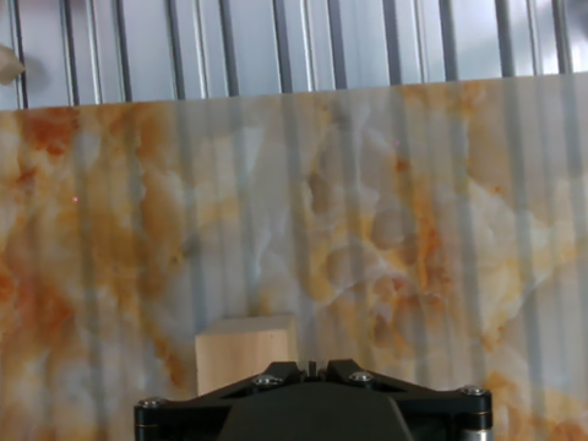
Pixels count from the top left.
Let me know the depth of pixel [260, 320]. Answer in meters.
about 0.392 m

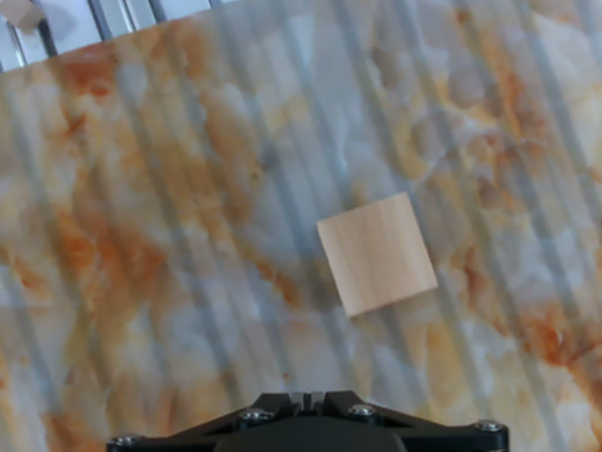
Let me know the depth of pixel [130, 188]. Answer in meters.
about 0.437 m

